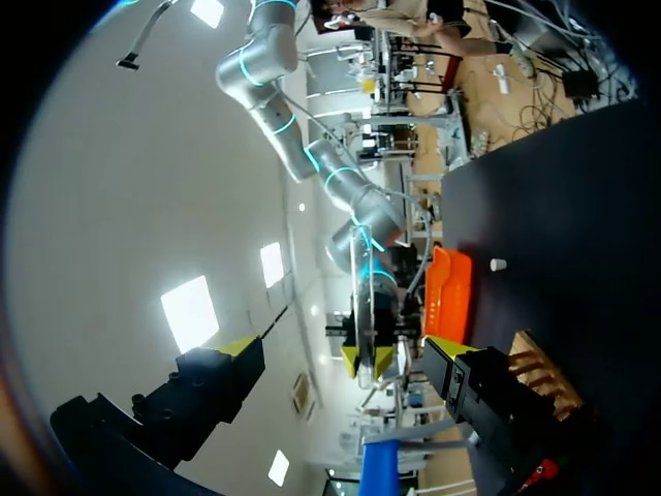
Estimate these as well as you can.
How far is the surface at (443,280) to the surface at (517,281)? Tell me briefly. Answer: approx 1.1 ft
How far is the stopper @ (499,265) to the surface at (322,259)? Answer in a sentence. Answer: I get 17.5 ft.
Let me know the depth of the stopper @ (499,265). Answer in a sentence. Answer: The camera is 1.0 ft from the stopper @ (499,265).
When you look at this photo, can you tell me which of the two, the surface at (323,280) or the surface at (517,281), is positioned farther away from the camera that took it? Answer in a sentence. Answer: It's the surface at (323,280).
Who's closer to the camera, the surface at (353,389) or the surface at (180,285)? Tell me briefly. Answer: the surface at (180,285)
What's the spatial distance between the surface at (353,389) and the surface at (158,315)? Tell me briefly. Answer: Just about 17.0 ft.
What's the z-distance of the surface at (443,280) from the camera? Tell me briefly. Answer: Roughly 2.0 ft.
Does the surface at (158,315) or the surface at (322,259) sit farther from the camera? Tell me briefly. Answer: Farther: the surface at (322,259)
